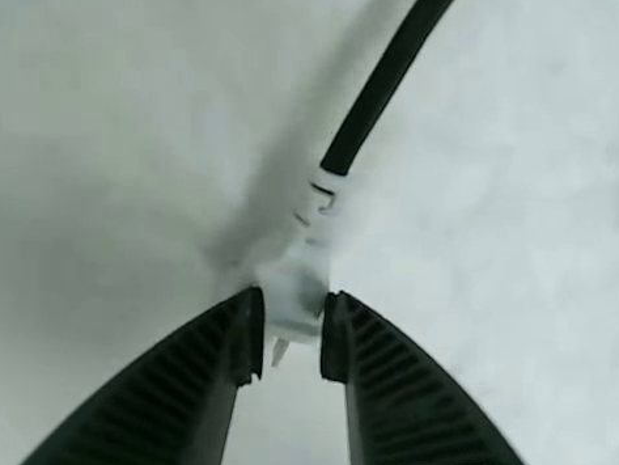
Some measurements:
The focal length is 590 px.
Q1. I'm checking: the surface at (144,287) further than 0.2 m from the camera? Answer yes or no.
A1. No

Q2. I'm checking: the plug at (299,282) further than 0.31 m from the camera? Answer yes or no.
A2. No

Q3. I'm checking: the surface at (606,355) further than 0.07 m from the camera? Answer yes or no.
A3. Yes

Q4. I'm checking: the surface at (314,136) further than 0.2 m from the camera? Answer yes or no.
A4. No

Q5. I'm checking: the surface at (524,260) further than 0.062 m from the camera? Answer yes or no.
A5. Yes

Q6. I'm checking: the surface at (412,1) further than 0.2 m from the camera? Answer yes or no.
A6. No

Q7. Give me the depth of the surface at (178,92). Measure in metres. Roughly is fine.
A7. From the viewpoint of this photo, the surface at (178,92) is 0.11 m away.

